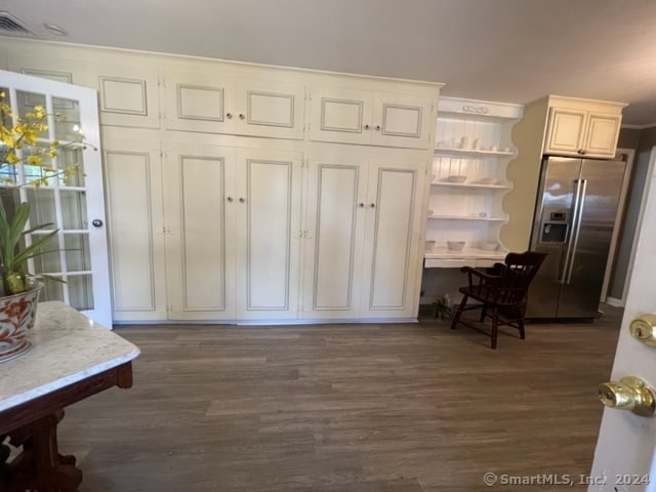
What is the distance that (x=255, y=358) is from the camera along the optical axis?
250 centimetres

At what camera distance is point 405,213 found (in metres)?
3.12

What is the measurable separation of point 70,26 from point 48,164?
3.37ft

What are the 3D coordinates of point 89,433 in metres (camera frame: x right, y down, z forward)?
(-1.25, 0.98, 1.69)

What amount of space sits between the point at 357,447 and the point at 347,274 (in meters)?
1.67

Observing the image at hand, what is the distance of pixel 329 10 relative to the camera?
74.0 inches

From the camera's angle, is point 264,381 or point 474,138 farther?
point 474,138

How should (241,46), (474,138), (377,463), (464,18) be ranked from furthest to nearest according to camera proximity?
1. (474,138)
2. (241,46)
3. (464,18)
4. (377,463)

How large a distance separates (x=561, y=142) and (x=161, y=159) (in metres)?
3.80

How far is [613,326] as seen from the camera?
3475mm

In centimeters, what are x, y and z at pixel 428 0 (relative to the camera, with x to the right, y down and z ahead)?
(55, -134, 175)

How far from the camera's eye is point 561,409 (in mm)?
2043

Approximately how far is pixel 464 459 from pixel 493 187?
2.82 m

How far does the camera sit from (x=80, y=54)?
252 centimetres

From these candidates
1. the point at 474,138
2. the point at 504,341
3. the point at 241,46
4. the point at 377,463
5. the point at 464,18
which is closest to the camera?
the point at 377,463

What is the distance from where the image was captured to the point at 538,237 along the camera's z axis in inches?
129

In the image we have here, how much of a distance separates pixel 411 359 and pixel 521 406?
0.78m

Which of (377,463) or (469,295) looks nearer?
(377,463)

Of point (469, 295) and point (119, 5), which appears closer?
point (119, 5)

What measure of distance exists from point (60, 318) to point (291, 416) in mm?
1255

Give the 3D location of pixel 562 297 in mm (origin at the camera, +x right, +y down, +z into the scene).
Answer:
(2514, 556, 3439)

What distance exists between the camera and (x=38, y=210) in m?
2.53

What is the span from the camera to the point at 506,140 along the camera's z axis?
12.0 ft
